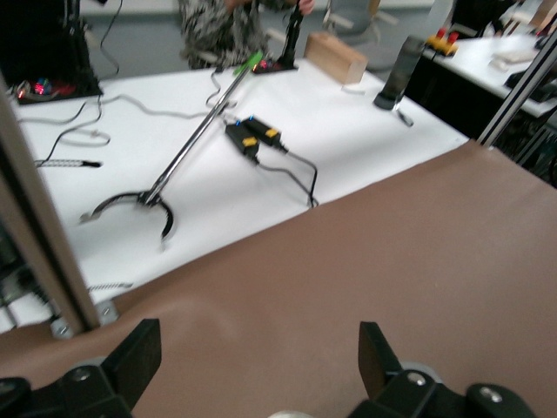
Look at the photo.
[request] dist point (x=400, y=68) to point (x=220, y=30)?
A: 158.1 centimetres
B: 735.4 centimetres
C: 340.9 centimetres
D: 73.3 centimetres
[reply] D
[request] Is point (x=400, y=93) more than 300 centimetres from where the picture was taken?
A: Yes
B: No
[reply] B
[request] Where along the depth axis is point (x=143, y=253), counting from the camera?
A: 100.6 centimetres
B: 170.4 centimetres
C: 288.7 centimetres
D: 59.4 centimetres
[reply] D
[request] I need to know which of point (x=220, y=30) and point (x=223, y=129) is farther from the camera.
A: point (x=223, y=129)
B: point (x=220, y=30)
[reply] B
